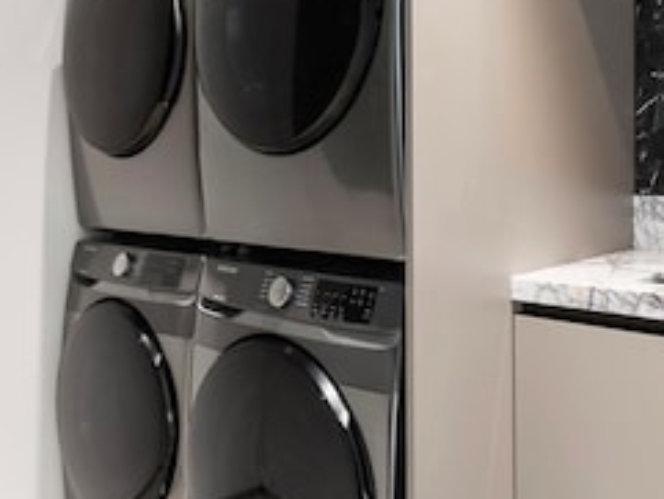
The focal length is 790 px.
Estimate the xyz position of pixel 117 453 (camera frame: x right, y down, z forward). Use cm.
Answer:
(-52, 52, 217)

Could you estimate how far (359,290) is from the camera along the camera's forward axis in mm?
1551

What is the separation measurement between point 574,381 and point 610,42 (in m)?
0.93

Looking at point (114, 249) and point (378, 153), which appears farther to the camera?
point (114, 249)

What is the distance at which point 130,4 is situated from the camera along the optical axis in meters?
2.08

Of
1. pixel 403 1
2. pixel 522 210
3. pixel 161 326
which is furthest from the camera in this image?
pixel 161 326

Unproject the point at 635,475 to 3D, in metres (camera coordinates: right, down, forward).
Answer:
(0.58, 0.43, 1.44)

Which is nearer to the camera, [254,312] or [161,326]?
[254,312]

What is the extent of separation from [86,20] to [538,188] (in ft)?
4.28

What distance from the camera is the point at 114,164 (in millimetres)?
2297

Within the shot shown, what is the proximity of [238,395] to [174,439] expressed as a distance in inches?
13.9

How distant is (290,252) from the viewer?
1817 millimetres

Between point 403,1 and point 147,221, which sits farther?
point 147,221

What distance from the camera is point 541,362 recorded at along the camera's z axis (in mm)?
1601

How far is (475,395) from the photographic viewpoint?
1581 mm

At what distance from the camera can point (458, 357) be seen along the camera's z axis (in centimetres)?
154

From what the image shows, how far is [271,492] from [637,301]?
0.83 meters

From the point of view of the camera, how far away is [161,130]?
2075mm

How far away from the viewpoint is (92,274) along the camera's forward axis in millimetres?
2410

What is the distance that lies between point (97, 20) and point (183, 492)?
1225 millimetres

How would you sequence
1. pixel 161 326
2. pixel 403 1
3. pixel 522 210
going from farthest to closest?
pixel 161 326 > pixel 522 210 > pixel 403 1

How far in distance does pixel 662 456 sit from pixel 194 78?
4.39 feet

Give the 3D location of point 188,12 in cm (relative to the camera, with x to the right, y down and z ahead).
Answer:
(-32, -56, 194)
